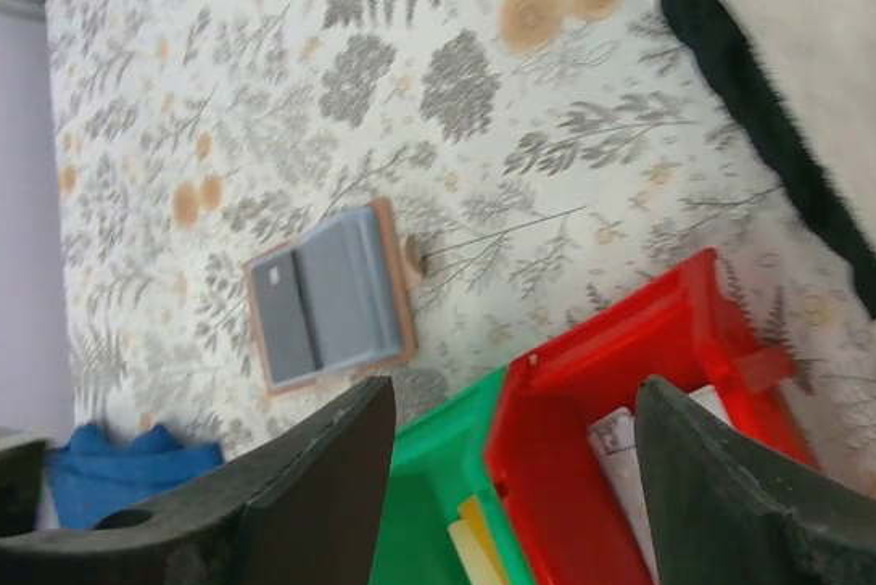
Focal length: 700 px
Looking at the image, how far left or right of the fingertips is the green bin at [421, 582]? The TCP must translate sideways to align with the green bin, by 5.2 centimetres to the left.
remaining TCP advance to the green bin? Only counting the approach direction, the green bin is forward of the fingertip plane by 4.9 centimetres.
